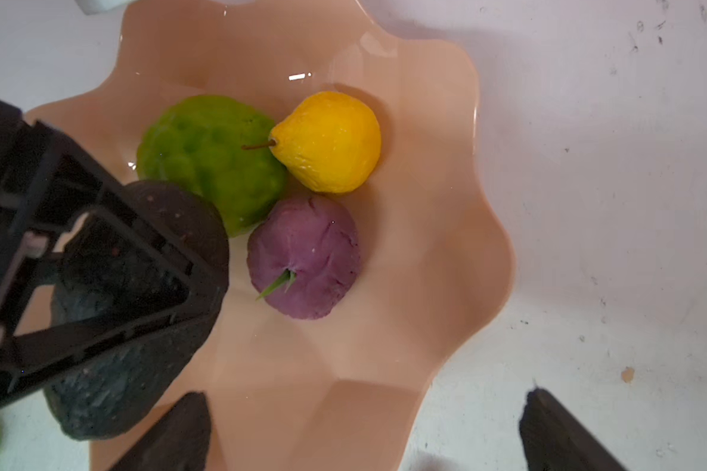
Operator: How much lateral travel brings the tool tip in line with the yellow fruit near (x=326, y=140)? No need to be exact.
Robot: I'd say 2cm left.
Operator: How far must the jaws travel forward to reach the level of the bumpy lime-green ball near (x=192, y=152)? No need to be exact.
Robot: Around 11cm to go.
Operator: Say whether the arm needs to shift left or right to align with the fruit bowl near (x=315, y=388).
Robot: Left.
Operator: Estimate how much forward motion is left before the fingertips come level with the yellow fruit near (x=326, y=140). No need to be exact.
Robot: I'd say 12cm.
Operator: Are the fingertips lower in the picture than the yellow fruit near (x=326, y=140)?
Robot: Yep.
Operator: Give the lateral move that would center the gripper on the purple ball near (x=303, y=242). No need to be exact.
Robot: Just about 3cm left.
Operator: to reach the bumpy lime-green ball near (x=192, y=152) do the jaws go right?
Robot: nope
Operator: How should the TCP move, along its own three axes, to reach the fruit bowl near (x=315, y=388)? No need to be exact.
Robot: Move the gripper 2cm left, 9cm down and 7cm forward.
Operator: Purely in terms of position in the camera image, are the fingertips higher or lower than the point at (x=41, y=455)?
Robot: The fingertips are higher in the camera image.
